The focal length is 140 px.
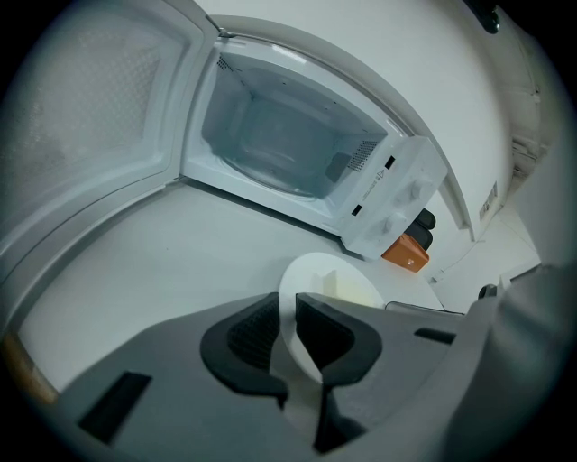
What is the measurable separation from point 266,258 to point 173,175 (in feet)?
0.66

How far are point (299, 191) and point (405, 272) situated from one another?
1.432 ft

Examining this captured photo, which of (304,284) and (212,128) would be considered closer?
(304,284)

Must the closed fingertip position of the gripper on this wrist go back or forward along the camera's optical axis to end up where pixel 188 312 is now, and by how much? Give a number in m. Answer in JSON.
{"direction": "back", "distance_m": 0.023}

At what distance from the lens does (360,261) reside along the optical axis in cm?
28.0

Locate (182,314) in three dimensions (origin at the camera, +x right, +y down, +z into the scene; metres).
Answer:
(-0.085, 0.069, 0.083)

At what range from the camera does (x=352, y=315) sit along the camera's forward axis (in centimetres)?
6.8

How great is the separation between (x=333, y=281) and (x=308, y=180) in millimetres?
364

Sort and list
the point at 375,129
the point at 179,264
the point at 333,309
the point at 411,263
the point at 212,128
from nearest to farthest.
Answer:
the point at 333,309
the point at 179,264
the point at 375,129
the point at 212,128
the point at 411,263

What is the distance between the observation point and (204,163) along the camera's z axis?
0.20 metres

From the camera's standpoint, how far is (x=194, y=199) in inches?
7.54

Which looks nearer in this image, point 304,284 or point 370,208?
point 304,284

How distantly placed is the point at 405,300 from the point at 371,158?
321 mm

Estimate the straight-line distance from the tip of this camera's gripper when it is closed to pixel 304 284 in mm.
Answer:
34

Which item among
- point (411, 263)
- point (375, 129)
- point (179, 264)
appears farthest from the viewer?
point (411, 263)

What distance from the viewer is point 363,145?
0.23 metres

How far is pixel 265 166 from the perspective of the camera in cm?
34.0

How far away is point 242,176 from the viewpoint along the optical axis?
21.5 centimetres

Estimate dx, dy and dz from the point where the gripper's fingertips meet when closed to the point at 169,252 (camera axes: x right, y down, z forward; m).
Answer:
(-0.132, -0.029, 0.004)

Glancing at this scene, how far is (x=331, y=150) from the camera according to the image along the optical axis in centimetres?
38.6

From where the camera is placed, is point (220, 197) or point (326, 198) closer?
point (220, 197)

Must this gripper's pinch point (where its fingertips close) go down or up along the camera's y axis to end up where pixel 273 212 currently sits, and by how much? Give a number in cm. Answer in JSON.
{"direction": "up", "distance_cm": 8.7}

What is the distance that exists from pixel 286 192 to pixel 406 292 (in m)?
0.39

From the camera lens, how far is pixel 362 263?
27.7cm

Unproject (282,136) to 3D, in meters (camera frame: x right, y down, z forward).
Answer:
(-0.017, -0.296, 0.387)

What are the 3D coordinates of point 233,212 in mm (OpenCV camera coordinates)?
(-89, -28, 216)

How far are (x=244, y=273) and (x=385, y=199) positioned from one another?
0.24 m
